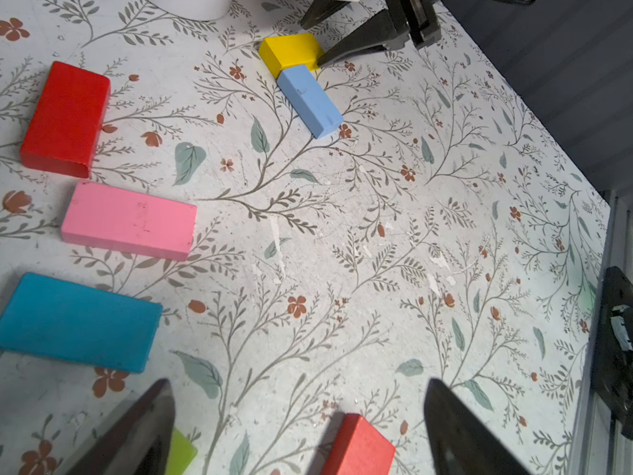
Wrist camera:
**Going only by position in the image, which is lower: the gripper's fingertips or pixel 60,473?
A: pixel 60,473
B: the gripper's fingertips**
A

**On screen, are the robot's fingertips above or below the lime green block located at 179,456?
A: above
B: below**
A

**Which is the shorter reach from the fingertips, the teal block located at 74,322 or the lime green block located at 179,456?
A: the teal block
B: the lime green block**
B

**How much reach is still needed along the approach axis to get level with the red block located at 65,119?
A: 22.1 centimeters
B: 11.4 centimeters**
B

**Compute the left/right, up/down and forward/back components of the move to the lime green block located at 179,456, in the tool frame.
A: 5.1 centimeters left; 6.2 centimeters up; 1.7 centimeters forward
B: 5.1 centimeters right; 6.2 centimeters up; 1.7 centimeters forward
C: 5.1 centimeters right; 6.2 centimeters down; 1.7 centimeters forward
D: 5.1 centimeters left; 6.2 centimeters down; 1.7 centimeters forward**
D

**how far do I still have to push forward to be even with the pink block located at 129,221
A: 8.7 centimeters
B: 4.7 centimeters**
A

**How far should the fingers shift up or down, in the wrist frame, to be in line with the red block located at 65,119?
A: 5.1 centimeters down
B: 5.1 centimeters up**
B

